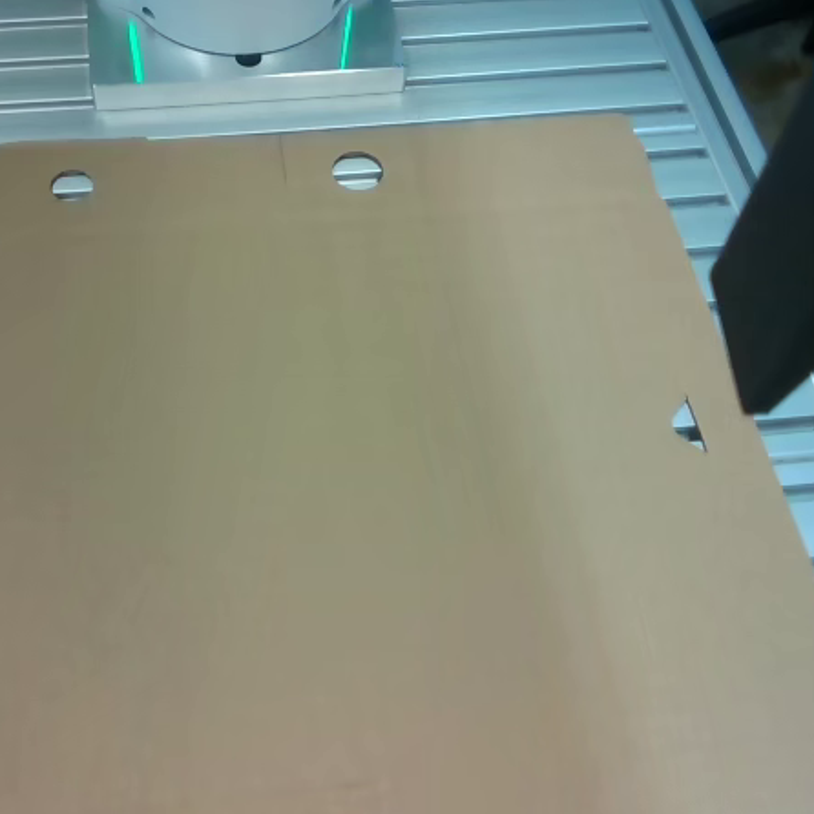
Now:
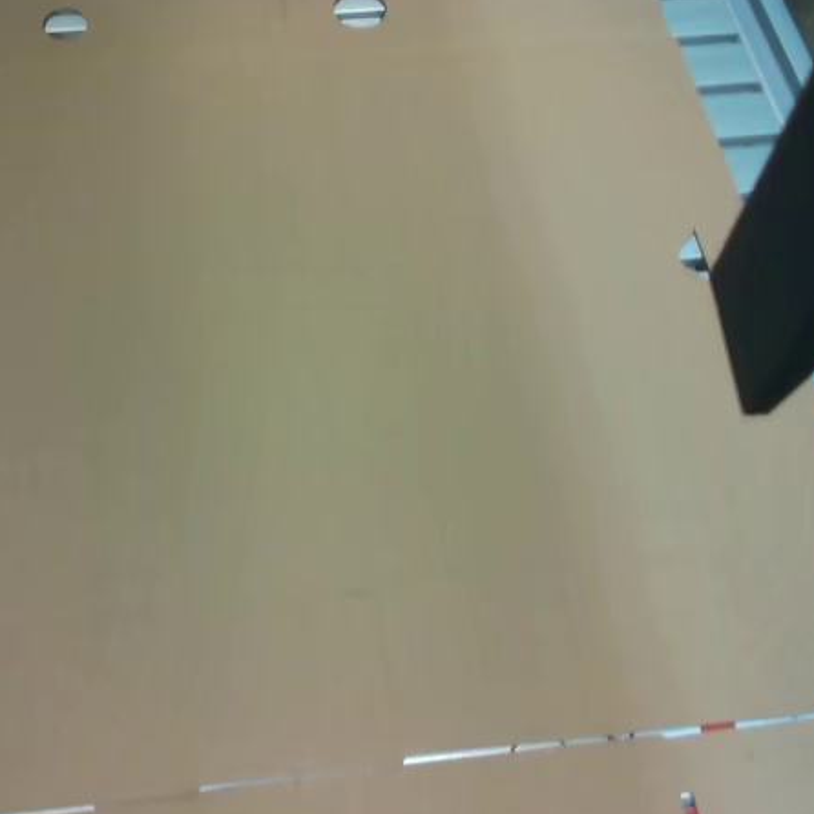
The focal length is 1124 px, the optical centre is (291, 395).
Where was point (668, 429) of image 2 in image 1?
[666, 606]
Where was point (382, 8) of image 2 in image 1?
[379, 170]
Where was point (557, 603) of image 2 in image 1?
[558, 792]
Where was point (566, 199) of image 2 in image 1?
[560, 365]
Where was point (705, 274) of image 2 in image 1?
[698, 443]
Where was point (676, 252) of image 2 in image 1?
[668, 420]
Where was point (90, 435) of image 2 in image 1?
[88, 610]
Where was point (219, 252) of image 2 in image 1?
[219, 418]
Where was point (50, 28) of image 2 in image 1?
[56, 189]
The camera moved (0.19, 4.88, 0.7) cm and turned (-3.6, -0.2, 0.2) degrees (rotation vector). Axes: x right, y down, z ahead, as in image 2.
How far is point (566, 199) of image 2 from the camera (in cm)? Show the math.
Same point in image 1: (560, 365)
Lens distortion: small
With the camera's turn undone = (560, 365) rotated by (3.6, 0.2, -0.2) degrees = (565, 293)
Disparity in y = 293 - 199 = 94 px
Pixels from centre = 293 - 395 = -102 px
Depth = (focal length * move down - pixels from centre * move ahead) / disparity = (1124 * 4.88 - (-102) * 0.7) / 94 = (5485.12 - (-71.4)) / 94 = 5556.52 / 94 = 59.1 cm
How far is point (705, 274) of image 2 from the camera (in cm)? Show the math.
Same point in image 1: (698, 443)
Lens distortion: small
With the camera's turn undone = (698, 443) rotated by (3.6, 0.2, -0.2) degrees = (702, 371)
Disparity in y = 371 - 274 = 97 px
Pixels from centre = 371 - 395 = -24 px
Depth = (focal length * move down - pixels from centre * move ahead) / disparity = (1124 * 4.88 - (-24) * 0.7) / 97 = (5485.12 - (-16.8)) / 97 = 5501.92 / 97 = 56.7 cm
